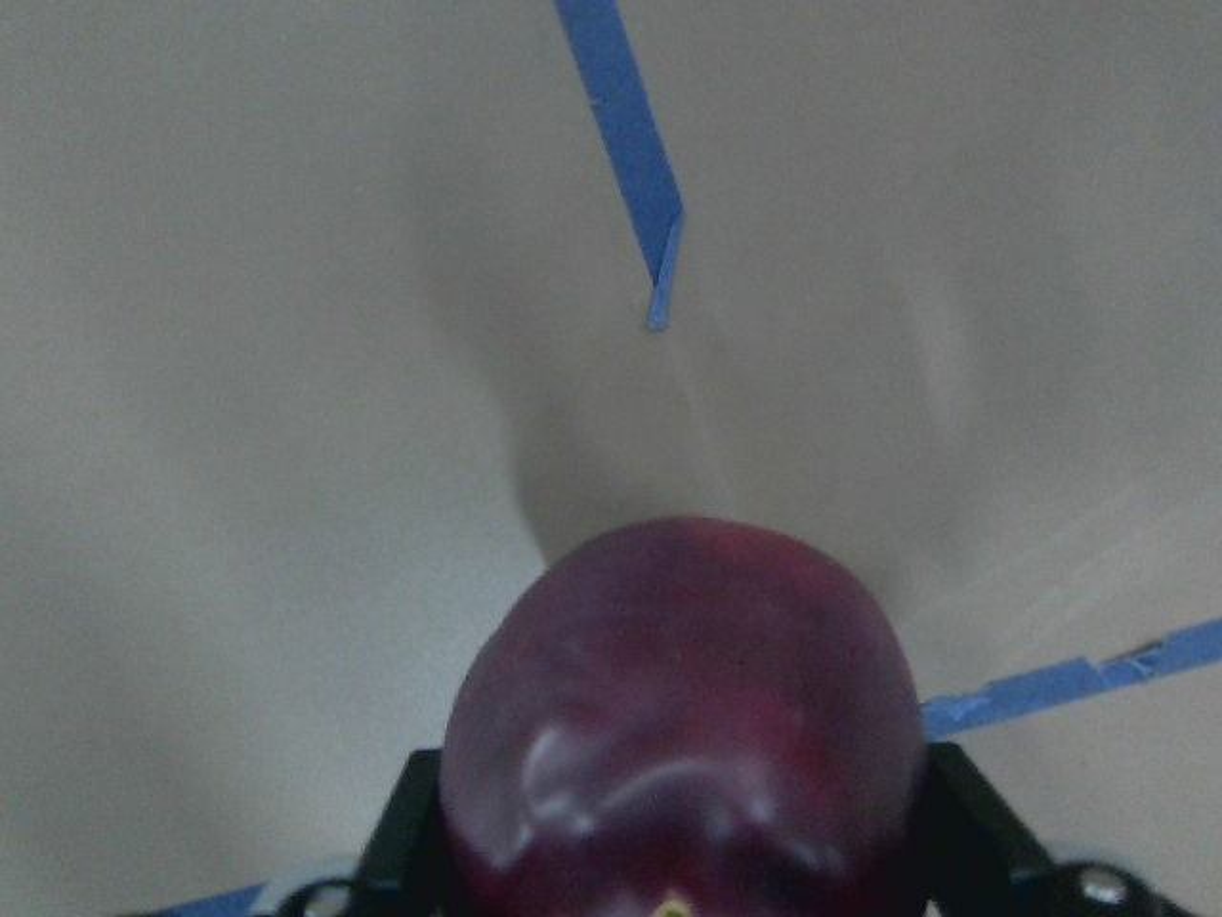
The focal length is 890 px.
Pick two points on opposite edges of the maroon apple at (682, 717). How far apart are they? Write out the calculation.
True span ≈ 7.2 cm
Edges: (451, 717), (919, 717)
Span in pixels = 919 - 451 = 468 px
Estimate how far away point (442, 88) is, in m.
0.158
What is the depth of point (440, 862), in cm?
13.3
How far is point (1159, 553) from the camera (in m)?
0.174
